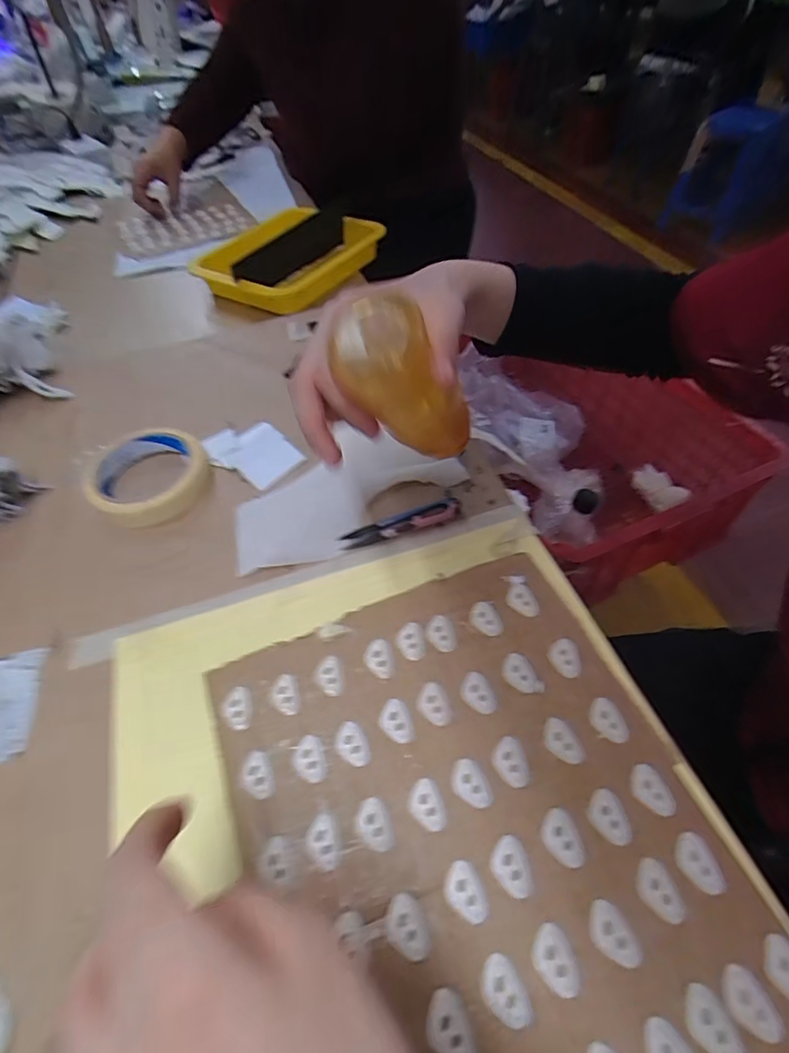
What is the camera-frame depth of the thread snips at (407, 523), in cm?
39.5
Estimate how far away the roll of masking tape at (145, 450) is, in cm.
43.4
